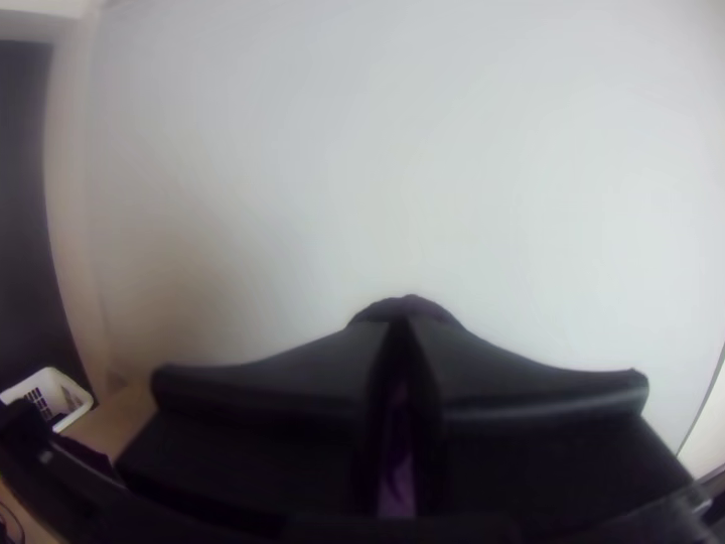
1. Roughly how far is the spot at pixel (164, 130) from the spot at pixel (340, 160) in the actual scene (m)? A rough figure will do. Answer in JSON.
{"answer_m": 0.48}
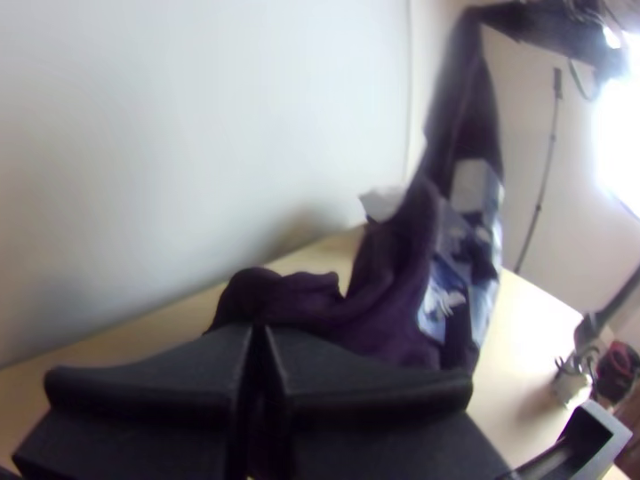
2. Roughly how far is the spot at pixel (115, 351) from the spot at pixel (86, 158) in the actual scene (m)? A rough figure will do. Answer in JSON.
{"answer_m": 0.36}
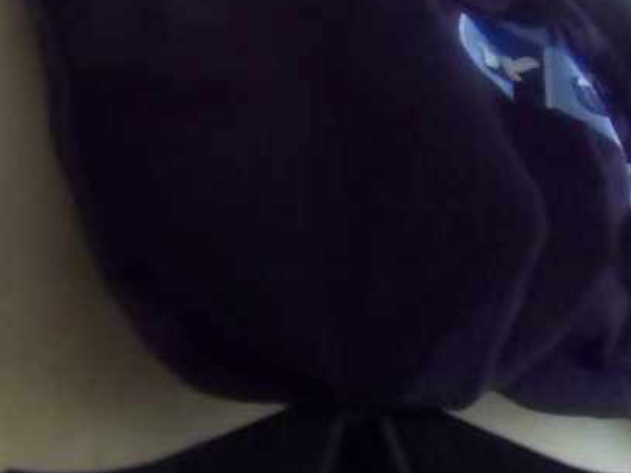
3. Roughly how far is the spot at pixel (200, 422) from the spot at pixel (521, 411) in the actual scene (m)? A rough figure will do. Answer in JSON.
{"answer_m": 0.13}
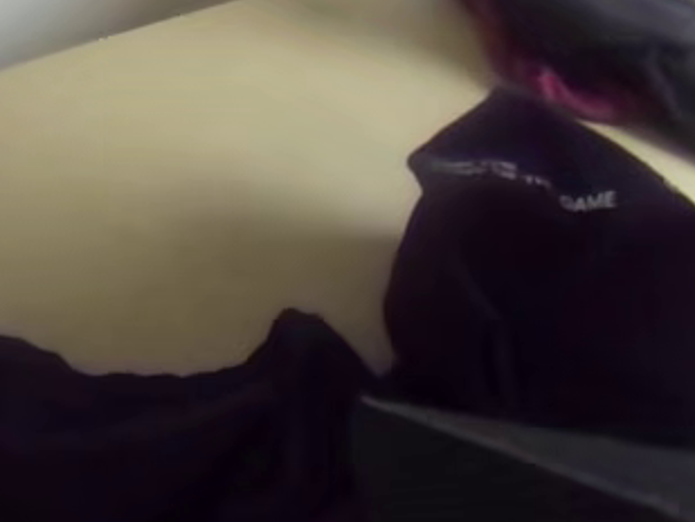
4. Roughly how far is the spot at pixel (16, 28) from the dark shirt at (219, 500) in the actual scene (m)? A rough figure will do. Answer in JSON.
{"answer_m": 0.45}
